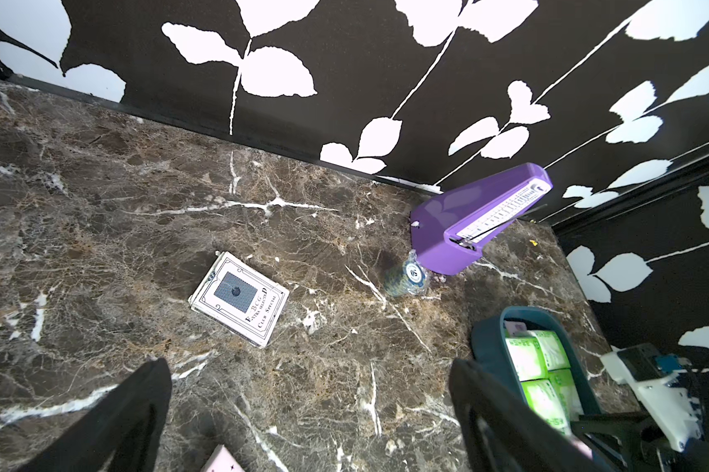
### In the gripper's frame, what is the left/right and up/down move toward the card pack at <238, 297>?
Aligning the claw with the card pack at <238, 297> in the gripper frame takes 8.5cm left and 12.7cm down.

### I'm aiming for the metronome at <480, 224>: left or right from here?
It's right for the metronome at <480, 224>.

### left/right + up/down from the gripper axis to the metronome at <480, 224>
The alignment correction needed for the metronome at <480, 224> in gripper coordinates is 24.7cm right and 11.2cm down.

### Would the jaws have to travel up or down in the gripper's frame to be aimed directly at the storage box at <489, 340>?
To aim directly at the storage box at <489, 340>, the end effector must shift, in its own frame, down.

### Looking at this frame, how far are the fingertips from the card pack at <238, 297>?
The fingertips are 23.3cm from the card pack at <238, 297>.

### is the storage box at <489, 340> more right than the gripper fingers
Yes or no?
yes

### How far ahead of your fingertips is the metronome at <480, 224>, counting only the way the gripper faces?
Around 30.4cm forward.

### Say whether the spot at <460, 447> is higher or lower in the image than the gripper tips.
In the image, the spot at <460, 447> appears lower than the gripper tips.

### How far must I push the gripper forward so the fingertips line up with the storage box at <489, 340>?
Approximately 22.4cm.

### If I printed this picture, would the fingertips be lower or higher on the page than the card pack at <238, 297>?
In the picture, the fingertips appear lower than the card pack at <238, 297>.

